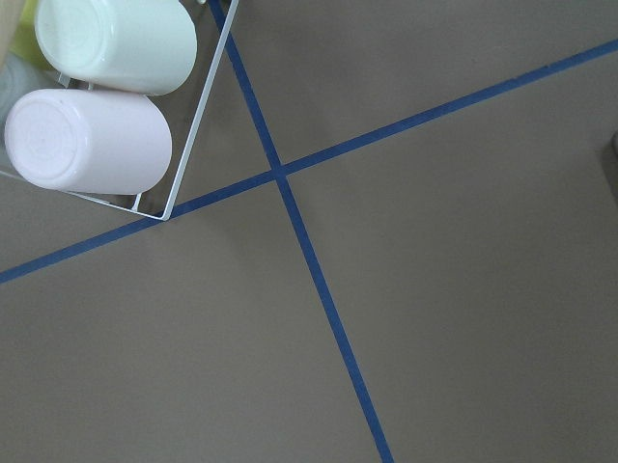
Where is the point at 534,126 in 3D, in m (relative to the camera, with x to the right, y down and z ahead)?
(0.205, -0.098, 0.409)

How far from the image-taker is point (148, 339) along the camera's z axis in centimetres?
40.6

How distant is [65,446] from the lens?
402mm

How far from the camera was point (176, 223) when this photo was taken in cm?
41.1

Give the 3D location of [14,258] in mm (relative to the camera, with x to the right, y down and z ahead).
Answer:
(-272, 22, 412)

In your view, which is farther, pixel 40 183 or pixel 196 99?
pixel 196 99

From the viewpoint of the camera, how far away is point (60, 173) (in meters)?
0.26

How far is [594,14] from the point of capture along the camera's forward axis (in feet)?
1.36

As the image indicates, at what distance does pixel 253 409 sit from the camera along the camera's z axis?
401 millimetres

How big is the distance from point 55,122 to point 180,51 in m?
0.10

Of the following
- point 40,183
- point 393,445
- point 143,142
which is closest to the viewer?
point 40,183

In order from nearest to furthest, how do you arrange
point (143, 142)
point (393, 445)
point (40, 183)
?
point (40, 183)
point (143, 142)
point (393, 445)

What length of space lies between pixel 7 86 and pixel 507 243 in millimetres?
394

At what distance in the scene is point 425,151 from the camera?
41.0 centimetres

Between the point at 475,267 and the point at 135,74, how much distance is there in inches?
12.39

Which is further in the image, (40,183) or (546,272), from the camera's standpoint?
(546,272)

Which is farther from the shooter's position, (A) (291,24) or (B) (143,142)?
(A) (291,24)

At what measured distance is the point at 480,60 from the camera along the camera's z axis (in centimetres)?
41.3

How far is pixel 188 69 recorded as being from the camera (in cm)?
33.2

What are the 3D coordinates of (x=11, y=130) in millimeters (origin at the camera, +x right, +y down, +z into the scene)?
(-172, -60, 258)

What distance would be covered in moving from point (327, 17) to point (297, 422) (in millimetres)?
371

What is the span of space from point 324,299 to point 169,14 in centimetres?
25.5

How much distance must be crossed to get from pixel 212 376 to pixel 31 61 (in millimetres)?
283
